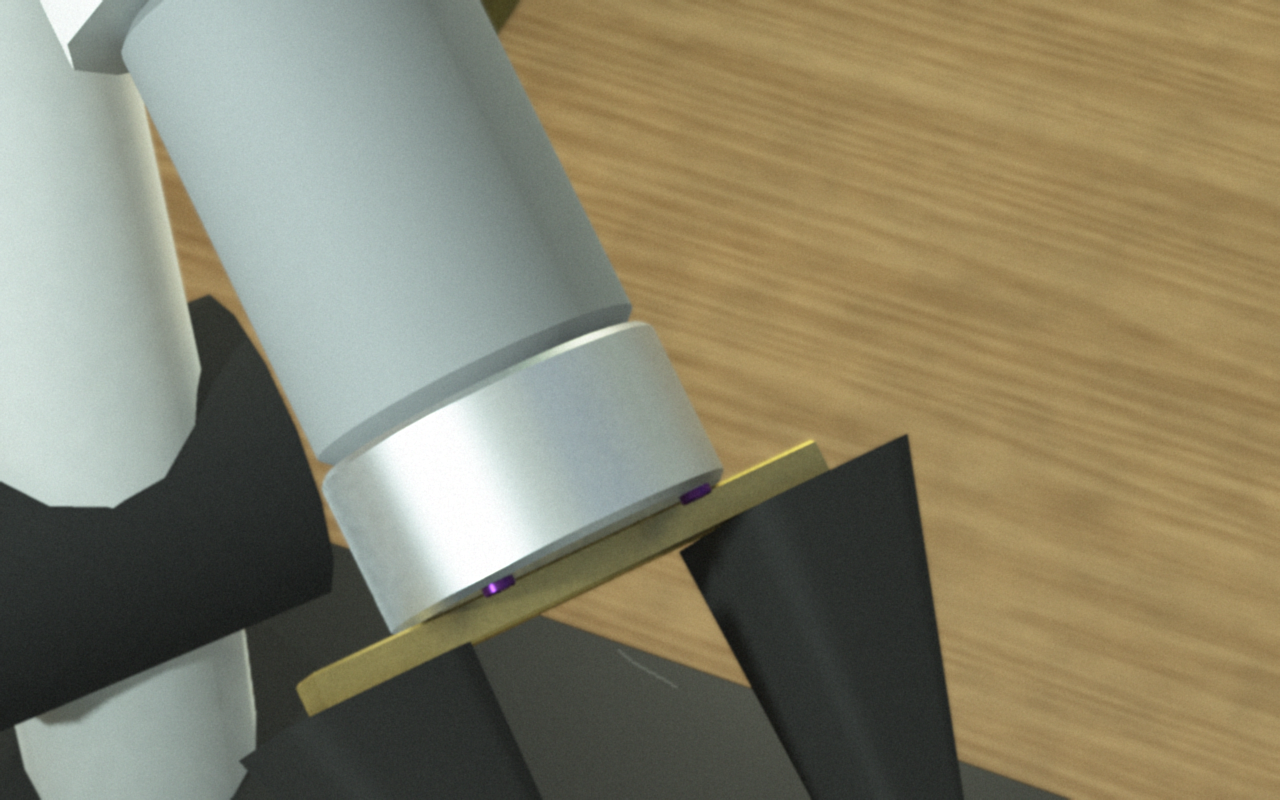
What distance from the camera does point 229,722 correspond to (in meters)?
0.871

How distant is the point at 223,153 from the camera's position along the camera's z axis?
0.449 m

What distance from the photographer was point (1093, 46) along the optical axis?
2.366 meters

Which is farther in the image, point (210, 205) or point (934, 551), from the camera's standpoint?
point (934, 551)

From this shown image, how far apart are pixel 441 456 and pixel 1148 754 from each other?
5.101ft

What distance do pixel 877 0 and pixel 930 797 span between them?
1.976 m

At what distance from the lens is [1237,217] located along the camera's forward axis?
224.8cm

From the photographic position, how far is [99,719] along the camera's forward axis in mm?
839

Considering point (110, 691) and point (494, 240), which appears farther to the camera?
point (110, 691)

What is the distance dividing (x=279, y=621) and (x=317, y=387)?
53.8 cm

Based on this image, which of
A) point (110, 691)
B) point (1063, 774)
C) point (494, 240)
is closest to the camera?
point (494, 240)

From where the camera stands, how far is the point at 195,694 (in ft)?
2.777

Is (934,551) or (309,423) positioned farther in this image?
(934,551)

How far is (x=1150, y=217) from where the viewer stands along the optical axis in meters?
2.247

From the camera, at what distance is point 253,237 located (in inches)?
17.70

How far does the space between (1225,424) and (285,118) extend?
5.693ft

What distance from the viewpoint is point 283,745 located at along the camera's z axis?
43.1 cm

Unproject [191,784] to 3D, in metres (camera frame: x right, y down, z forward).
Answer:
(-0.126, 0.108, 0.872)

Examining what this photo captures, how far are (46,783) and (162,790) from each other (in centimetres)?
3.5

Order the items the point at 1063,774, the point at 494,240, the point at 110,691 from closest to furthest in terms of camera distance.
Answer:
the point at 494,240 → the point at 110,691 → the point at 1063,774

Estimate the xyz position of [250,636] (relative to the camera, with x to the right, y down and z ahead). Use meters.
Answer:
(-0.117, 0.071, 0.930)

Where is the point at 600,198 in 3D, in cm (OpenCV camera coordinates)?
(-2.9, -14.6, 225.0)

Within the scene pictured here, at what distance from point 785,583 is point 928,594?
0.023 m
